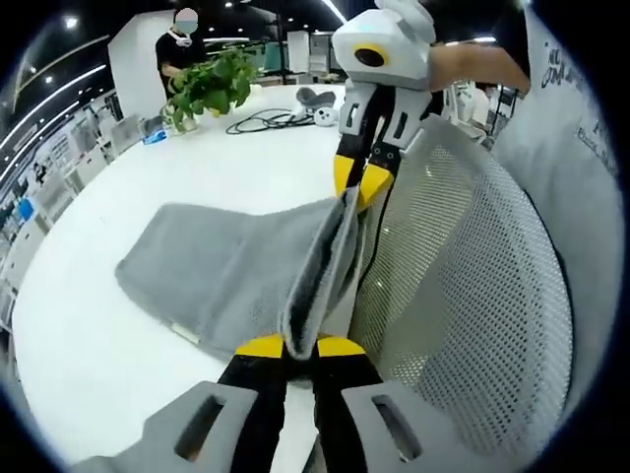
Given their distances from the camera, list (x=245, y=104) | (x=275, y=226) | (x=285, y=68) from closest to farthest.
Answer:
1. (x=275, y=226)
2. (x=245, y=104)
3. (x=285, y=68)

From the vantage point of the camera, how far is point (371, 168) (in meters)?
0.164

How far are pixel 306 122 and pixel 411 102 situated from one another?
52.1 cm

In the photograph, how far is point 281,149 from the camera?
0.467 metres

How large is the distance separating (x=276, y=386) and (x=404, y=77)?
8.22 inches

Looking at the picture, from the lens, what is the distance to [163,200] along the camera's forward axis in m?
0.356

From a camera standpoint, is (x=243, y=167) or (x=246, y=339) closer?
(x=246, y=339)

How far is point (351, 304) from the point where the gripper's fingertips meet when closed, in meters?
0.104

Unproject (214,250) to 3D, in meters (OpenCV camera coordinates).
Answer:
(-0.128, 0.015, 0.262)

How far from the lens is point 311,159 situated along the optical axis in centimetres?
42.6

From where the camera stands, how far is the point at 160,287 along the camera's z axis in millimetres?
225

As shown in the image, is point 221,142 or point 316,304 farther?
point 221,142

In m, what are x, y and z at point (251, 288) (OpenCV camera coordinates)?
(-0.064, 0.054, 0.223)

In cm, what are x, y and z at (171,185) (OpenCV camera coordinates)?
(-31.4, -12.4, 39.3)

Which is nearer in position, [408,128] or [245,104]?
[408,128]

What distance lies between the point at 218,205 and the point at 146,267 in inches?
6.33

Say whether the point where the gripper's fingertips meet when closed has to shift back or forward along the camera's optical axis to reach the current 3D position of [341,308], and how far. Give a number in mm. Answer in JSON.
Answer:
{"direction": "forward", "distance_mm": 87}

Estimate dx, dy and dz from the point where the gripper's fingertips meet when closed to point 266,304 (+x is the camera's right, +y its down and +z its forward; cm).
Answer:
(-4.2, 1.6, 8.4)

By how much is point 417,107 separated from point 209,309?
0.942ft

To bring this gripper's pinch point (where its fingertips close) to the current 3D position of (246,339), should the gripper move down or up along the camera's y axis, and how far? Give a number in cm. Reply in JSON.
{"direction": "down", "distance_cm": 4.8}

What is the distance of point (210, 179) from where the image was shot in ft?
1.280

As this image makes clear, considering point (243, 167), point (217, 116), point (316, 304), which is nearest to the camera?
point (316, 304)

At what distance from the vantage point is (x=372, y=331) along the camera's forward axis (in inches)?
7.09

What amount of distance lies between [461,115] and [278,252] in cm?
201.0

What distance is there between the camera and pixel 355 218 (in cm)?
16.2

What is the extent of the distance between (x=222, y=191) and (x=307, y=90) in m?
0.673

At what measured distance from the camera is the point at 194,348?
0.178 m
